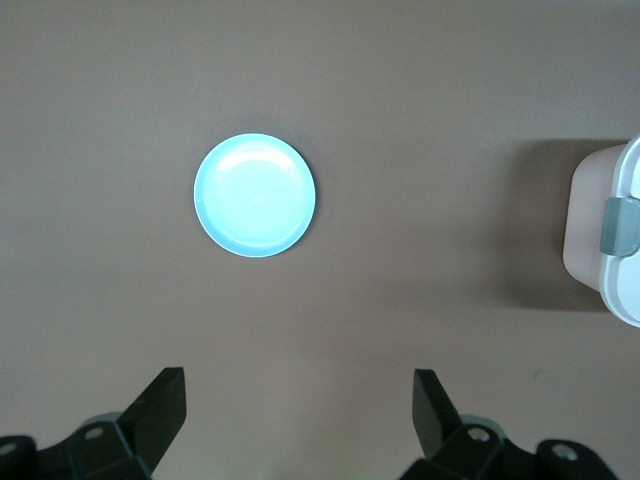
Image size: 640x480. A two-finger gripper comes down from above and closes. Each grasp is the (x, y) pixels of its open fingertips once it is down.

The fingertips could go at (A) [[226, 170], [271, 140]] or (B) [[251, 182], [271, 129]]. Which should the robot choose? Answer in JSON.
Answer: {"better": "B", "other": "too_narrow"}

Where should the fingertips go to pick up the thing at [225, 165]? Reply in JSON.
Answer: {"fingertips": [[257, 182], [260, 129]]}

